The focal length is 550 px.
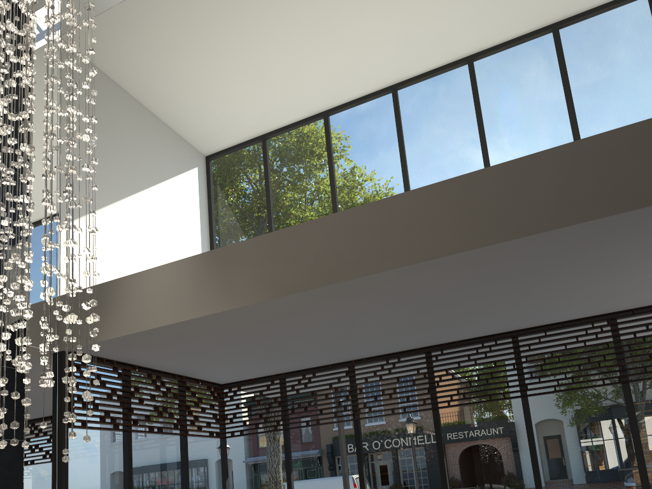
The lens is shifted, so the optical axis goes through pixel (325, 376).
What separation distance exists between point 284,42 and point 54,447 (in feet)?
14.8

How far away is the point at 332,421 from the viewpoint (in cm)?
607

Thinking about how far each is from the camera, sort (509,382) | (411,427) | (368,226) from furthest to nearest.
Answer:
1. (411,427)
2. (509,382)
3. (368,226)

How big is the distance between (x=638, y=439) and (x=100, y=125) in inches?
235

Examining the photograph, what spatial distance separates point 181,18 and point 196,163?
204cm

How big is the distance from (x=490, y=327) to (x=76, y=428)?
12.5 ft

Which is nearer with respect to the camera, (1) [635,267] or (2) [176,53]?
(1) [635,267]

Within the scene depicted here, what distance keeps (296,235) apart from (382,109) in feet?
11.2

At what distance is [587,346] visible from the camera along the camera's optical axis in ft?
16.5

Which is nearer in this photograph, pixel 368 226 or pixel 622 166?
pixel 622 166

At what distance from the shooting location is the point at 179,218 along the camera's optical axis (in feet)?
21.6

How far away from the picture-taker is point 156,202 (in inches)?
245

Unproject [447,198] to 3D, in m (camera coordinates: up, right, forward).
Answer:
(1.11, 0.76, 3.43)

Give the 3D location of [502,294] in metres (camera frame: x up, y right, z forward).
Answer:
(0.63, 1.35, 4.21)

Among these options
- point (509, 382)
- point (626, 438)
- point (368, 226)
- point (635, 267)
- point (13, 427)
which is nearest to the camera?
point (13, 427)

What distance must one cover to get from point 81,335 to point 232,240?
2904 mm

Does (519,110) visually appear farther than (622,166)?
Yes

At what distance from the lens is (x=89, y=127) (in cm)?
352

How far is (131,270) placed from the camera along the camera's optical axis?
5670 millimetres

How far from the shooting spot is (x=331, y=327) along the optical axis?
468cm

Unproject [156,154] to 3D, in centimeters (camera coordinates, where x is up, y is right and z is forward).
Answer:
(258, -197, 638)

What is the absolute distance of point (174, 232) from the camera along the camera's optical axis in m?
6.45

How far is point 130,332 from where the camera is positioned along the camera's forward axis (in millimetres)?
4364
